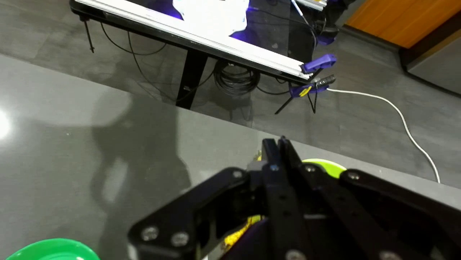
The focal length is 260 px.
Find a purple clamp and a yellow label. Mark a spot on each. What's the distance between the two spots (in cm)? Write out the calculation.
Purple clamp: at (324, 62), depth ≈ 61.5 cm
Yellow label: at (304, 91), depth ≈ 75.7 cm
Difference in the image plane ≈ 4.7 cm
Depth difference = 75.7 − 61.5 = 14.2 cm
Straight-line distance = √(difference in the image plane² + depth difference²) = √(4.7² + 14.2²) = 15.0 cm
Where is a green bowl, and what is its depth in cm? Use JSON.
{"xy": [55, 248], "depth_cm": 30.5}
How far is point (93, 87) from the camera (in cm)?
42.3
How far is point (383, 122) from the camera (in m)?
1.89
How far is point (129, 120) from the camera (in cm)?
41.8
